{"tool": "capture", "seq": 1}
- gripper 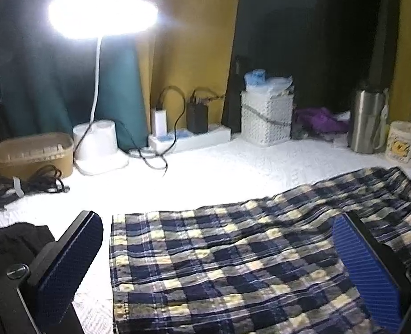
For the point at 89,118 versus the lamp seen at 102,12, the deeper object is the point at 89,118.
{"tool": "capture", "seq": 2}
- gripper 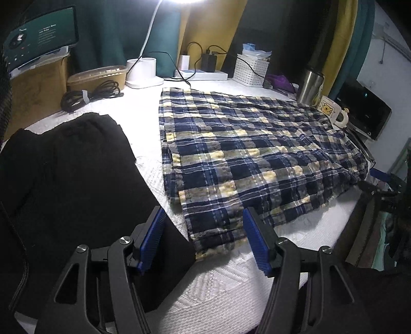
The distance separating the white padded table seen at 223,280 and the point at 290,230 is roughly 90 millimeters.
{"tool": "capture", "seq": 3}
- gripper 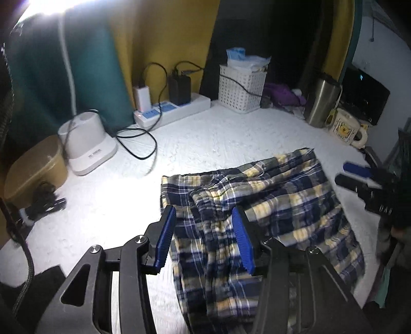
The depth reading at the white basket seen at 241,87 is 331 millimeters.
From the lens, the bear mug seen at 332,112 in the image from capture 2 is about 418 millimeters away.
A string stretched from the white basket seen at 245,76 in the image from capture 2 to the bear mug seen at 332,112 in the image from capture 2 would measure 364 millimeters.
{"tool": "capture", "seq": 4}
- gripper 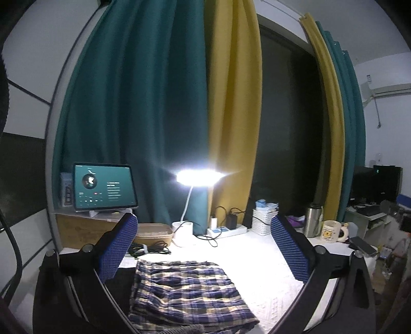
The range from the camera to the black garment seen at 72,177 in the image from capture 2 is 124 millimeters.
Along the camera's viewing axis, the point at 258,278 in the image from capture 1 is 279 millimeters out.
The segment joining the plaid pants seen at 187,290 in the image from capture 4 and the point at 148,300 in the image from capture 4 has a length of 97 millimeters.
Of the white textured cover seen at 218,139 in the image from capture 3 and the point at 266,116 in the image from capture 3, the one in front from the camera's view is the white textured cover seen at 218,139 in the image from capture 3.
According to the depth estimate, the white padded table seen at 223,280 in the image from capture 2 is 103 millimeters from the camera.
